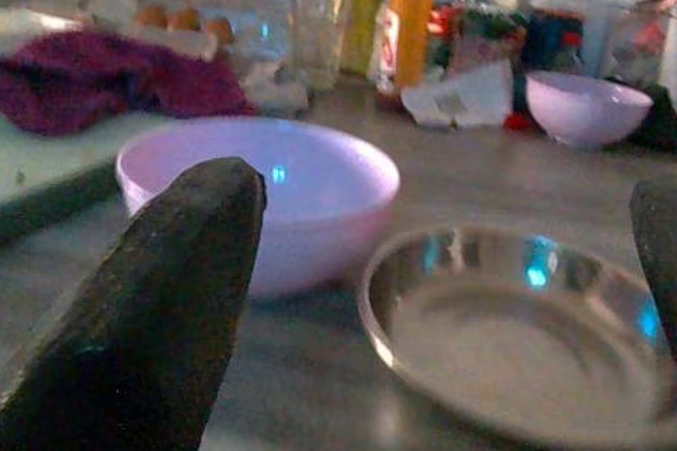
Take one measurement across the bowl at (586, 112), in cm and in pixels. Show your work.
Physical span ≈ 12.2 cm
Opposite edges: (527, 101), (639, 123)
Span in the image = √((639 − 527)² + (123 − 101)²) = 114 px
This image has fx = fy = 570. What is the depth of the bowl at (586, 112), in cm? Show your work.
Distance from the camera = focal length × physical span / span in the image = 570 × 12.2 / 114 = 61.0 cm
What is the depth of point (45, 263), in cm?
29.0
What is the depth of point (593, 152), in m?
0.63
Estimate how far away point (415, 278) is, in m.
0.29
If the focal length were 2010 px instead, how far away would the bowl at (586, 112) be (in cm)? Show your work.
Distance from the camera = focal length × physical span / span in the image = 2010 × 12.2 / 114 = 215.1 cm
